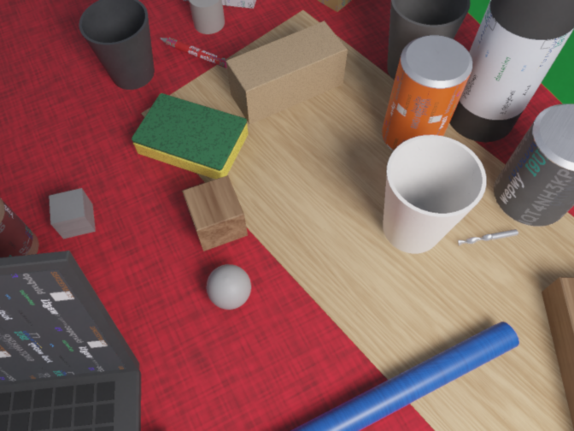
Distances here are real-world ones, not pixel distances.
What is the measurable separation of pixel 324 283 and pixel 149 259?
0.182 meters

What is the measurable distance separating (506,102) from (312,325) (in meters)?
0.297

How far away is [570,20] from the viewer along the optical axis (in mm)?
459

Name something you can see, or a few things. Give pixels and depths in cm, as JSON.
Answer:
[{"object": "can", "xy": [425, 89], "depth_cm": 49.6}, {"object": "ball", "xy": [228, 286], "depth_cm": 48.2}, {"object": "box", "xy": [286, 72], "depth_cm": 58.1}]

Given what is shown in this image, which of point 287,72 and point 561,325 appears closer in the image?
point 561,325

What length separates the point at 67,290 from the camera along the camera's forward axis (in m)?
0.353

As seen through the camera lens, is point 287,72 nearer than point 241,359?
No

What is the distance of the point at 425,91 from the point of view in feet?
1.637

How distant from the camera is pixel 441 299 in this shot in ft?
1.703

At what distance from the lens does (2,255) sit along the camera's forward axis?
500mm

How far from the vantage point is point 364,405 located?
44.8 cm

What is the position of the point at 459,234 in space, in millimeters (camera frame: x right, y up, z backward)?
(176, -20, -552)

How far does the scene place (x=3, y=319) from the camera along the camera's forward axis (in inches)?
14.74

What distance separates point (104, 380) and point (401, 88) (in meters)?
0.393

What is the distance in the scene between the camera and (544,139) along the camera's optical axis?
0.473 metres

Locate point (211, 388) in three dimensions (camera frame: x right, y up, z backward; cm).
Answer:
(-7.0, -15.9, -47.9)

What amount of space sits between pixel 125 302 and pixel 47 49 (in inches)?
15.07
